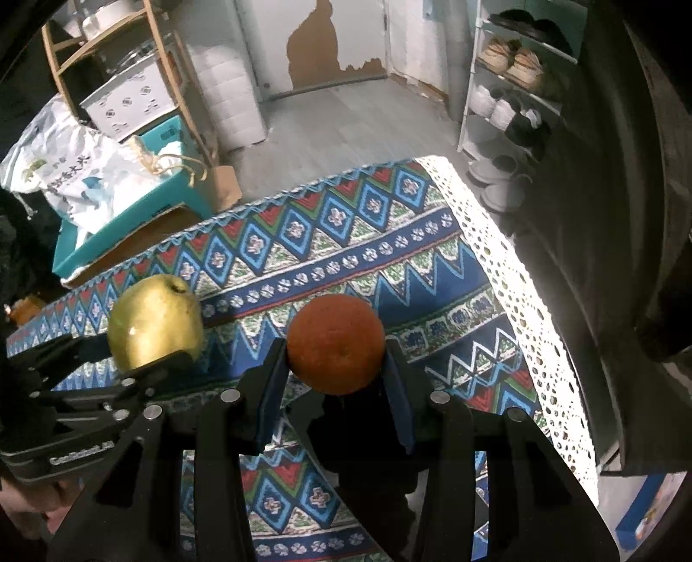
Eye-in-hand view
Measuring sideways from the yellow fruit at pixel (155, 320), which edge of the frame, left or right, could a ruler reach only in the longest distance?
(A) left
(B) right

B

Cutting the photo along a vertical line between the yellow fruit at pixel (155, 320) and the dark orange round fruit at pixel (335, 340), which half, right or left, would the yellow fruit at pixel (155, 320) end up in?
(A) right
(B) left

B

